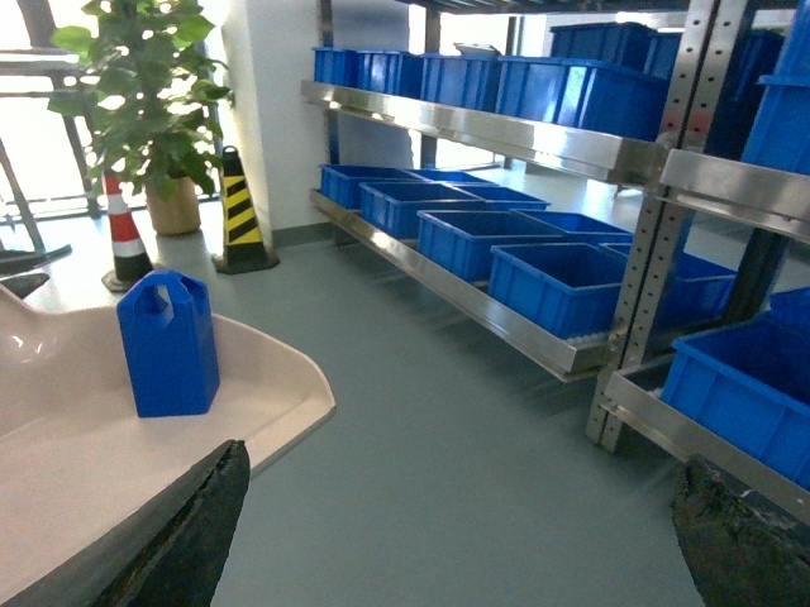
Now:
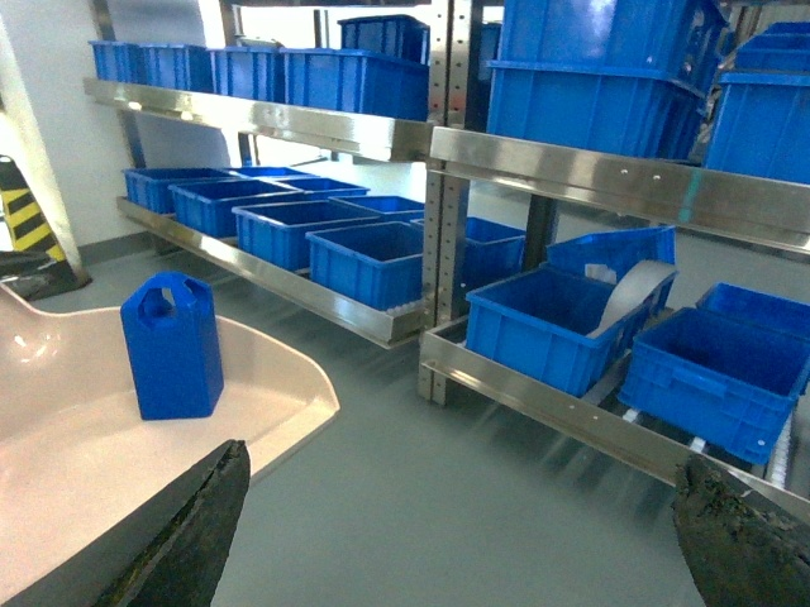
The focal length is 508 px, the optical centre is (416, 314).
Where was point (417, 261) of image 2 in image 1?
[609, 291]
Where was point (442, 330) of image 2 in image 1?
[631, 373]
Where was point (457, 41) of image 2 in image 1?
[715, 51]
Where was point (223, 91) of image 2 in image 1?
[430, 97]
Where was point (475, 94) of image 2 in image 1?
[725, 113]
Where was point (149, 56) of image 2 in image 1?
[364, 61]
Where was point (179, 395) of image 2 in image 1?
moved
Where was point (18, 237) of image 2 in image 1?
[230, 217]
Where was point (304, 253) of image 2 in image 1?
[485, 266]
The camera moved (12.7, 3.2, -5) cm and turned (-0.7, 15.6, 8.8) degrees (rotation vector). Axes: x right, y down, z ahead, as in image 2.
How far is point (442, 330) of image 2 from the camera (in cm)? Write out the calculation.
Same point in image 1: (631, 373)
Lens distortion: small
Corrected for the turn = (631, 373) rotated by (0.7, -15.6, -8.8) degrees = (487, 342)
Shift in x = 487 − 442 = 45 px
Pixels from centre = 487 − 416 = 71 px
Depth = (focal length × move right − pixels from centre × move ahead) ÷ shift = (508 × 12.7 − 71 × (-5)) ÷ 45 = (6451.6 − (-355)) ÷ 45 = 6806.6 ÷ 45 = 151.3 cm
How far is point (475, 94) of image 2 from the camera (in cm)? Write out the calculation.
Same point in image 1: (725, 113)
Lens distortion: small
Corrected for the turn = (725, 113) rotated by (0.7, -15.6, -8.8) degrees = (531, 97)
Shift in x = 531 − 475 = 56 px
Pixels from centre = 531 − 416 = 115 px
Depth = (focal length × move right − pixels from centre × move ahead) ÷ shift = (508 × 12.7 − 115 × (-5)) ÷ 56 = (6451.6 − (-575)) ÷ 56 = 7026.6 ÷ 56 = 125.5 cm
